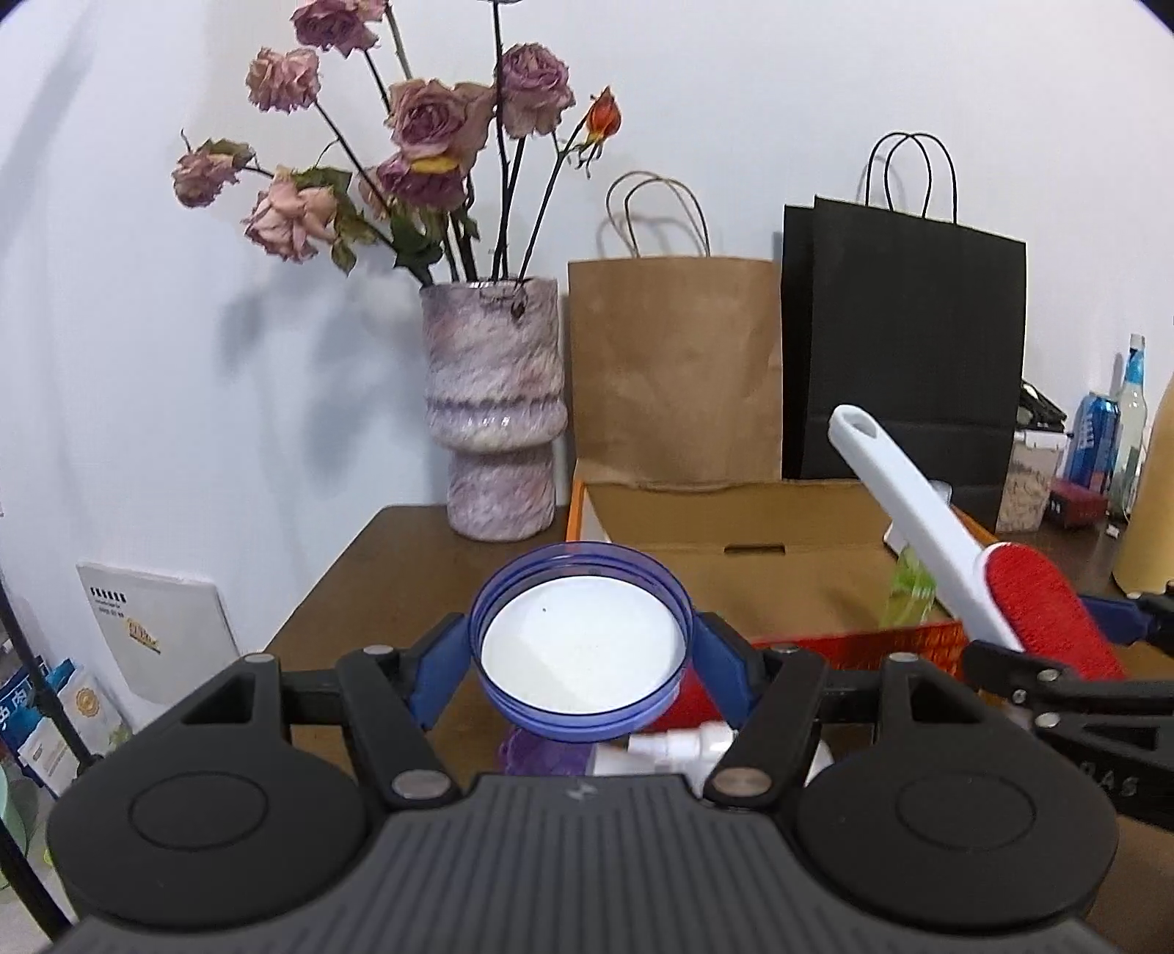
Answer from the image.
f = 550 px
[request] To reach the brown paper bag seen at (674, 343), which way would the vase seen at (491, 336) need to slide across the image, right or left?
[reply] right
[request] The vase is the destination. Which way should the black paper bag seen at (902, 312) be pushed: left or right?
[reply] left
[request] Considering only width, is the vase too wide to pass between fingers opened to 5.3 cm? (Y/N)
[reply] Y
